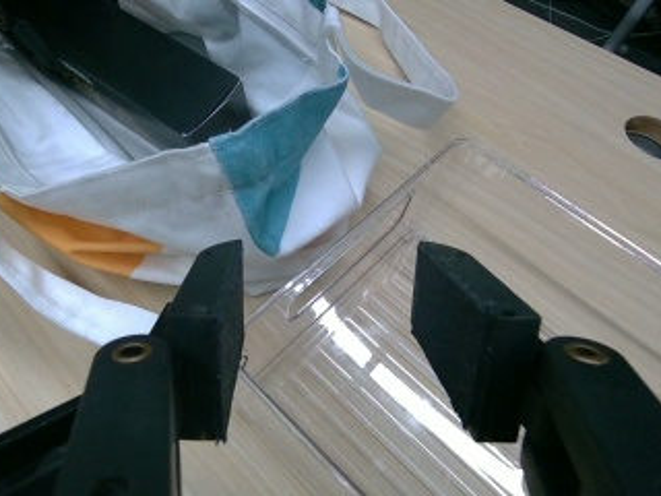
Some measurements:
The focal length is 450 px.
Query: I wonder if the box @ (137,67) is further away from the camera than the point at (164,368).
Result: Yes
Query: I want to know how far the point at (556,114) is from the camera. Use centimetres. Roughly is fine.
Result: 37cm
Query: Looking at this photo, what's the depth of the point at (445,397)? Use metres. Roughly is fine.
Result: 0.23m
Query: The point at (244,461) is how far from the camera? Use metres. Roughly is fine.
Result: 0.20m
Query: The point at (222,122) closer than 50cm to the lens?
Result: Yes
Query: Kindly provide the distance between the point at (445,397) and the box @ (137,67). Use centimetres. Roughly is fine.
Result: 25cm
